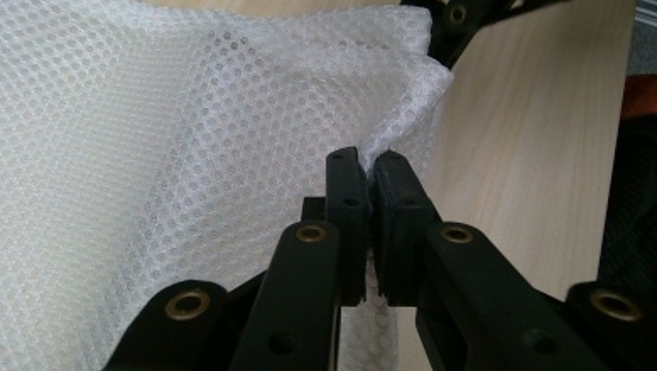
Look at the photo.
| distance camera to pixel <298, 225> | 0.079m |
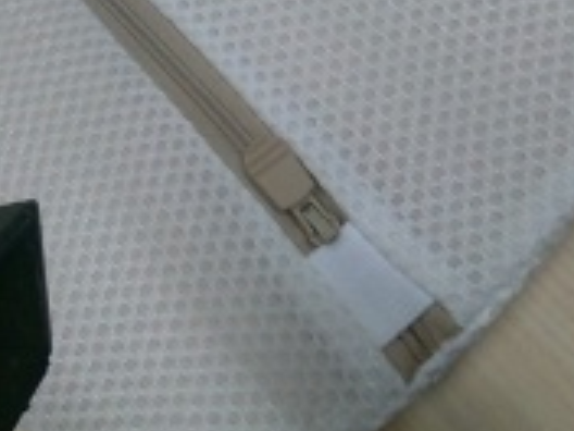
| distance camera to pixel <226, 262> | 0.161m |
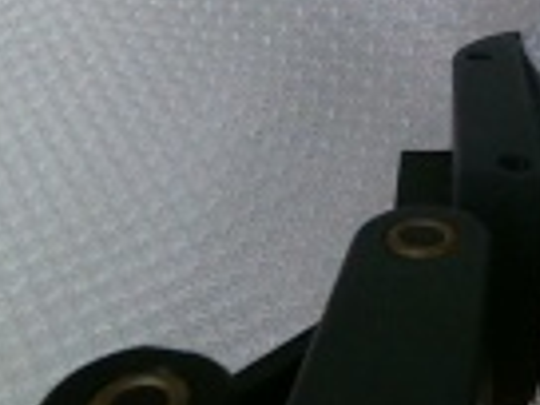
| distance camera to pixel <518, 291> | 0.082m |
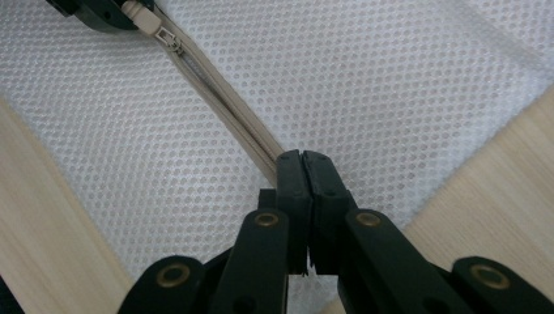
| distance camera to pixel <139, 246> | 0.128m |
